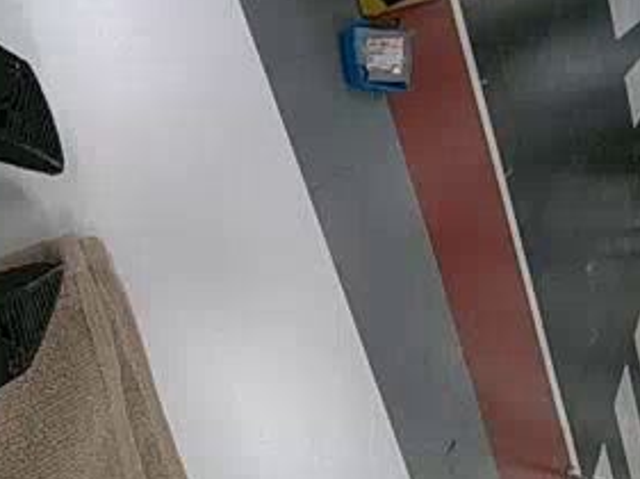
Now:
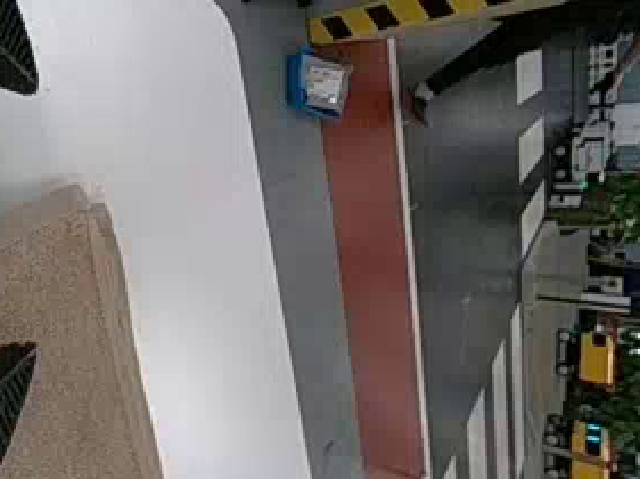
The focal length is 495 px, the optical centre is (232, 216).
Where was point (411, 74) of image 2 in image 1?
[482, 28]
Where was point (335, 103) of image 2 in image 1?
[400, 74]
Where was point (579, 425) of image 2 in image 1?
out of view
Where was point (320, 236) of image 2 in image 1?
[405, 219]
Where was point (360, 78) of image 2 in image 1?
[425, 43]
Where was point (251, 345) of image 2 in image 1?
[312, 361]
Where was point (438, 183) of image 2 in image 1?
[534, 142]
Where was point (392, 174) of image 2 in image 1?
[478, 140]
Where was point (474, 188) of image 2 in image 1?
[578, 141]
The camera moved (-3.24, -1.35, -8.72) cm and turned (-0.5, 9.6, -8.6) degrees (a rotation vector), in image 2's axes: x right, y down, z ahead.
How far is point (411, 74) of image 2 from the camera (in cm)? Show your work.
Match in image 1: (482, 28)
Lens distortion: small
Without the rotation = (482, 28) rotated by (0.5, -9.6, 8.6) degrees = (409, 67)
Disparity in y = 67 - 74 = -7 px, too small to triangulate
Depth ≈ 294.5 cm
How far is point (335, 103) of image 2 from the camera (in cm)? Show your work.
Match in image 1: (400, 74)
Lens distortion: small
Without the rotation = (400, 74) rotated by (0.5, -9.6, 8.6) degrees = (331, 95)
Disparity in y = 95 - 103 = -8 px, too small to triangulate
Depth ≈ 192.6 cm
